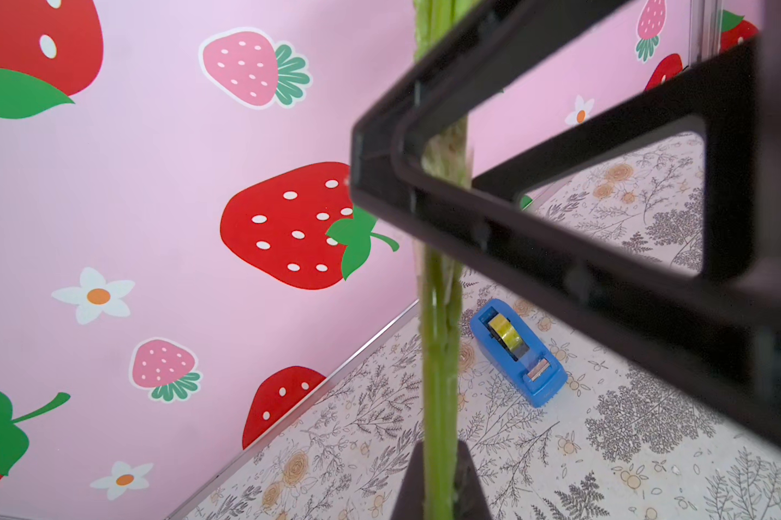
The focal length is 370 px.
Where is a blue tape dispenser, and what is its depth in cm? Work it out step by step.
Pixel: (517, 352)
Edges: (479, 310), (555, 393)
Size in pixels = √((555 - 479)² + (393 - 310)²) = 113 px
True size ≈ 12.1 cm
Distance from the camera = focal length · true size / size in pixels = 370 · 12.1 / 113 = 39.6 cm
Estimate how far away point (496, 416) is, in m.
0.412
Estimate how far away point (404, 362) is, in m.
0.509
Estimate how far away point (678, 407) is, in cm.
34.5
